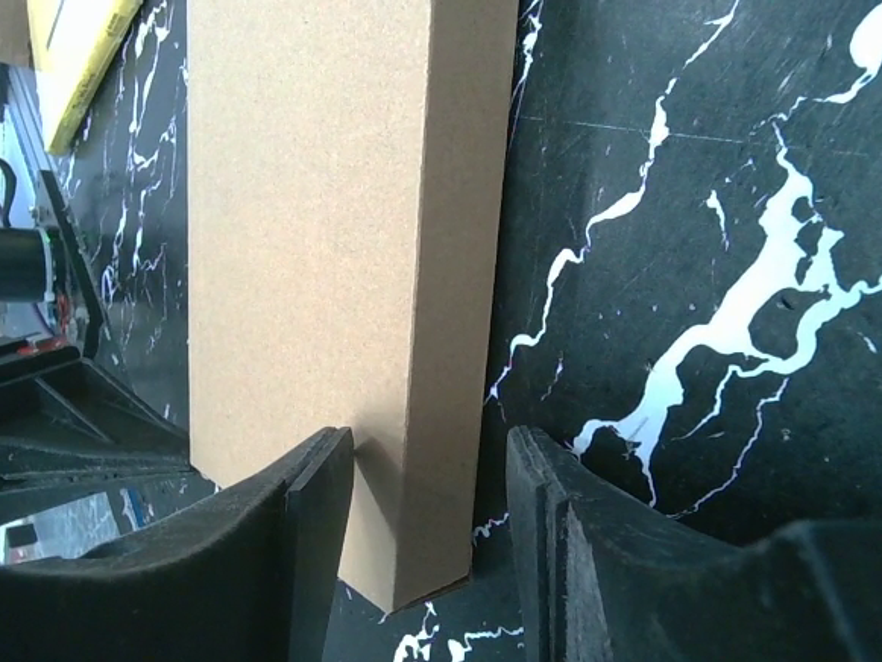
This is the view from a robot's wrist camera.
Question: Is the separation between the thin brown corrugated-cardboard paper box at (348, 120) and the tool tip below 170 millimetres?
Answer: Yes

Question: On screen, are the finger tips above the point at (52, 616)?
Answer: Yes

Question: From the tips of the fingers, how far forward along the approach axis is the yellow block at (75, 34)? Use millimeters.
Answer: 329 millimetres

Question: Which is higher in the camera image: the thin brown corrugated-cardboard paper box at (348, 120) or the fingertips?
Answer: The thin brown corrugated-cardboard paper box at (348, 120)

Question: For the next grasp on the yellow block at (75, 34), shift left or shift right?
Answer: Left

